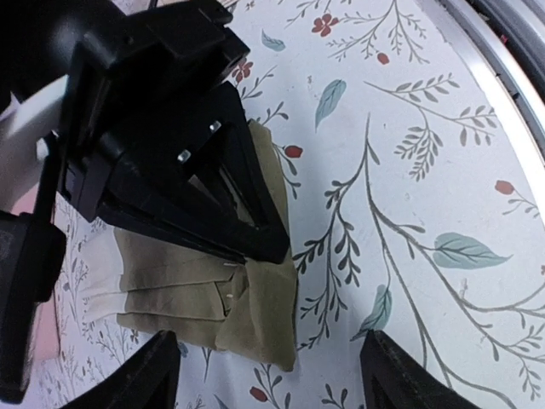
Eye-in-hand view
In camera coordinates, the spot at (306, 256) has a depth of 13.6 cm.
Measured from the camera, the spot at (450, 15) is 11.6 cm away.
The distance between the camera and the spot at (61, 375) comes out to 28.0 cm.
